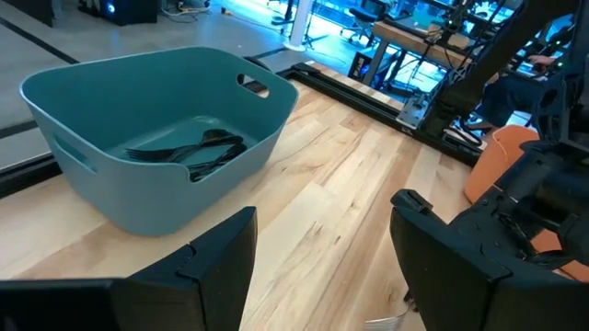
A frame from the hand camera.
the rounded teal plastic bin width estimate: 271 millimetres
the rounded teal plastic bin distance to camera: 388 millimetres
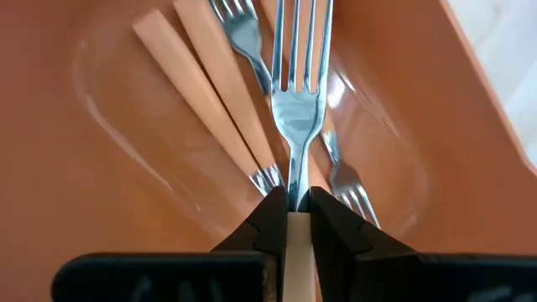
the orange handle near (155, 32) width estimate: 18 millimetres
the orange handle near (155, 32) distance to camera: 154 millimetres
